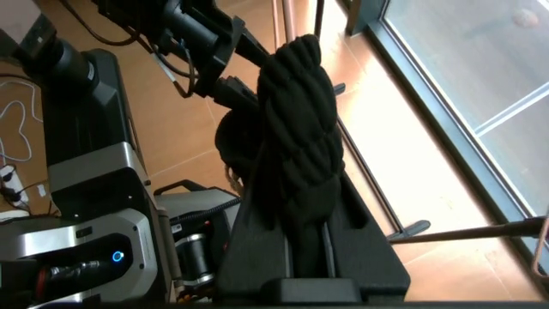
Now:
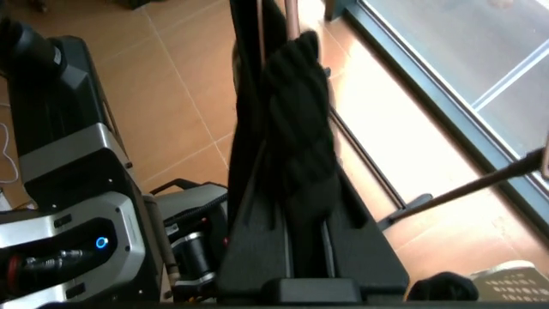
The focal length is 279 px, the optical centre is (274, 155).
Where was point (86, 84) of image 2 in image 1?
[115, 102]
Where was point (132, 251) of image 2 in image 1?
[146, 269]
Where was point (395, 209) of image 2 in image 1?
[392, 232]
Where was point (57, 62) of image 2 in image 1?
[90, 78]
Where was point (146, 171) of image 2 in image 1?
[154, 165]
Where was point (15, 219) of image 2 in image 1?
[41, 228]
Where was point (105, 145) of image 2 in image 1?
[129, 164]
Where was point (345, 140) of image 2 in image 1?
[351, 157]
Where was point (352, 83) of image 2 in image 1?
[365, 101]
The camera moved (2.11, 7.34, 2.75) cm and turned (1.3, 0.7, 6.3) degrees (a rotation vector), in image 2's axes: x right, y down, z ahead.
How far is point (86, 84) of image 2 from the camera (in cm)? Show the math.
In image 1: (115, 102)
Lens distortion: small
With the camera's turn undone = (115, 102) rotated by (-1.3, -0.7, -6.3) degrees = (106, 126)
Disparity in y = 126 - 84 = 42 px
Pixels from centre = 126 - 155 = -29 px
Depth = (focal length * move down - pixels from centre * move ahead) / disparity = (279 * 7.34 - (-29) * 2.75) / 42 = (2047.86 - (-79.75)) / 42 = 2127.61 / 42 = 50.7 cm
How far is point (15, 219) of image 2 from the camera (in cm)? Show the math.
In image 1: (41, 228)
Lens distortion: small
With the camera's turn undone = (41, 228) rotated by (-1.3, -0.7, -6.3) degrees = (43, 261)
Disparity in y = 261 - 219 = 42 px
Pixels from centre = 261 - 155 = 106 px
Depth = (focal length * move down - pixels from centre * move ahead) / disparity = (279 * 7.34 - 106 * 2.75) / 42 = (2047.86 - 291.5) / 42 = 1756.36 / 42 = 41.8 cm
